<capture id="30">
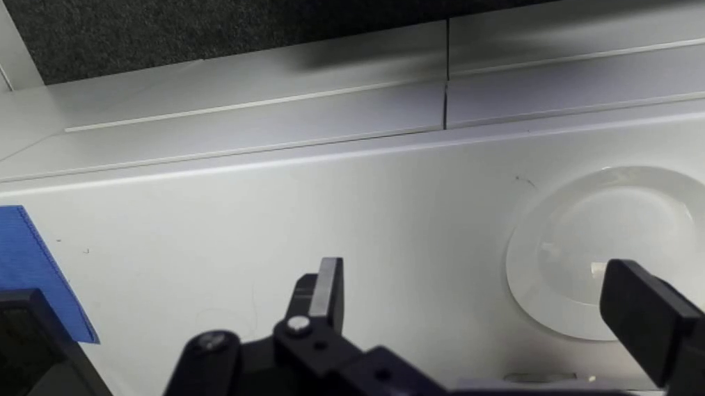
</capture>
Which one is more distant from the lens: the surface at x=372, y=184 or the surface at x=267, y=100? The more distant is the surface at x=267, y=100.
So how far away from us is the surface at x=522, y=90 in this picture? Around 0.500 m.
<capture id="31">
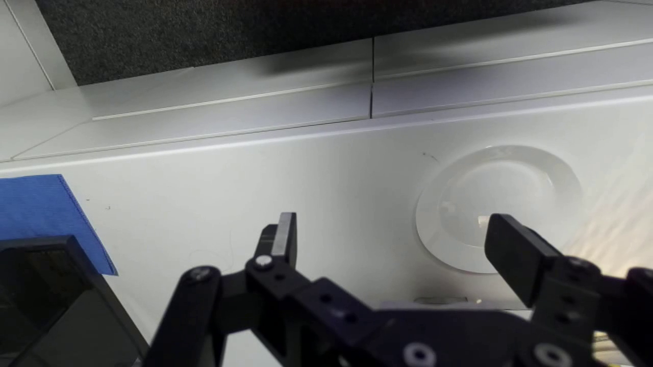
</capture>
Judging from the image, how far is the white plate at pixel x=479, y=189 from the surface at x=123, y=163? About 0.475 m apart.
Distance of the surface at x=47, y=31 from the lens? Its depth is about 1.283 m.
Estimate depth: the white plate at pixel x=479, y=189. Maybe 0.428 m.
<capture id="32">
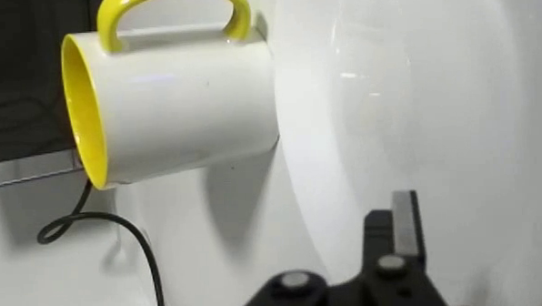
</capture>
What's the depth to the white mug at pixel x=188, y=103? About 0.321 m from the camera.
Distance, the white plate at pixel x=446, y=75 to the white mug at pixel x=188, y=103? Around 0.143 m, point to point.
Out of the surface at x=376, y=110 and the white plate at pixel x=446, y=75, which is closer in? The white plate at pixel x=446, y=75, I think.
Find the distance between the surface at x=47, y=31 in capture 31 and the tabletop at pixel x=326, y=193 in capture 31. It's about 1.420 m.
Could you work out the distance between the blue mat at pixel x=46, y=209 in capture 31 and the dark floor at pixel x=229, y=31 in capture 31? About 0.835 m.
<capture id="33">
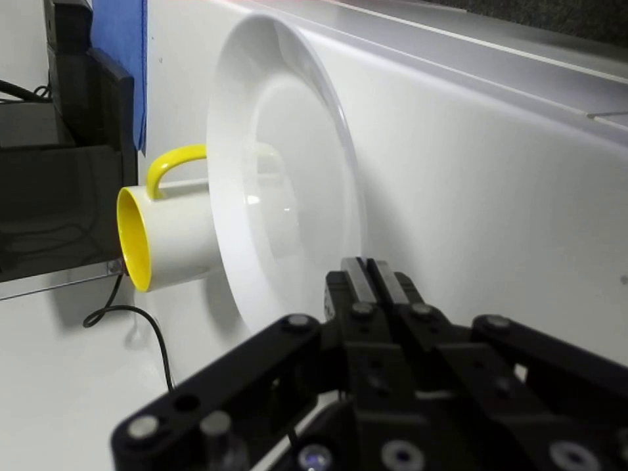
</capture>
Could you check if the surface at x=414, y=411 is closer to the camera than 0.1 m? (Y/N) Y.
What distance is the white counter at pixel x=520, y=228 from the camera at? 0.195 m.
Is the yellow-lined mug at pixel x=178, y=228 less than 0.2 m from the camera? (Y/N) N.
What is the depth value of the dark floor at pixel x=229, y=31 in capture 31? Depth: 1.169 m.
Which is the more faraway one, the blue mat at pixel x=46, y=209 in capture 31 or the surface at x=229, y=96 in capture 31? It's the surface at x=229, y=96 in capture 31.
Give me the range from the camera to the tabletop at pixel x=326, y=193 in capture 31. Maybe 0.465 m.
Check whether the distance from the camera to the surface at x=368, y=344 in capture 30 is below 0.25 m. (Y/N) N.
